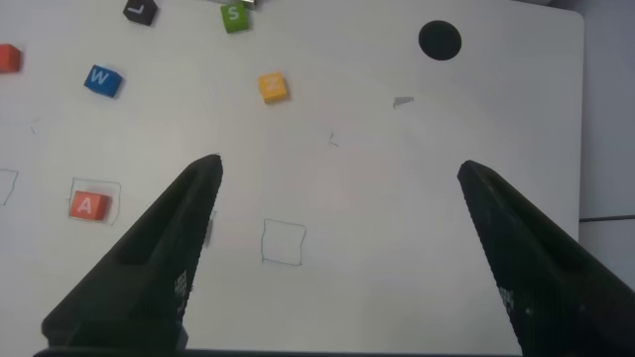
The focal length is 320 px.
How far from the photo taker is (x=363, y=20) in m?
0.430

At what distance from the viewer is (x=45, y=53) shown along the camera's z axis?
40.3 cm

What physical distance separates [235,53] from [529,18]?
1.332 ft

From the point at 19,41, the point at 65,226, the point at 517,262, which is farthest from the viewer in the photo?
the point at 19,41

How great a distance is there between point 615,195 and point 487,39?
25.0 centimetres

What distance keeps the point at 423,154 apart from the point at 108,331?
0.388 metres

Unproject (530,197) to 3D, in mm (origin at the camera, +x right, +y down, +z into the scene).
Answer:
(272, 20, 403)

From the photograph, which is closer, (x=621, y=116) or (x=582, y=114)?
(x=621, y=116)

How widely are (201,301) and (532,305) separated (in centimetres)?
35.5

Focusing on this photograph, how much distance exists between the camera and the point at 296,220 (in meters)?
0.385

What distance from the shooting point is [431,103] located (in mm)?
416

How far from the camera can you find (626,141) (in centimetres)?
37.0

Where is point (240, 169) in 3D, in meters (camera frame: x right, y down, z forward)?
(-0.090, -0.016, 0.392)

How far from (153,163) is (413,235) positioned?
0.326 m

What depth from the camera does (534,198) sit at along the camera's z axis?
0.403 m

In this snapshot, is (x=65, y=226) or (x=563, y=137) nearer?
(x=65, y=226)

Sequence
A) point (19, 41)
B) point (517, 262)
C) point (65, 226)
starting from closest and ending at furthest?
point (517, 262) → point (65, 226) → point (19, 41)

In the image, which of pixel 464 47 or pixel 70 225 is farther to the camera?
pixel 464 47

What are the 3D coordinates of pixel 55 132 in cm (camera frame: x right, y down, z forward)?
(-31.6, -6.1, 38.8)

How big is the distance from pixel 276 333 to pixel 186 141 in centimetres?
25.1

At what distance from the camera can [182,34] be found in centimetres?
41.5

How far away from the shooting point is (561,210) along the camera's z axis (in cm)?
40.2

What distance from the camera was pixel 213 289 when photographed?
1.209 ft
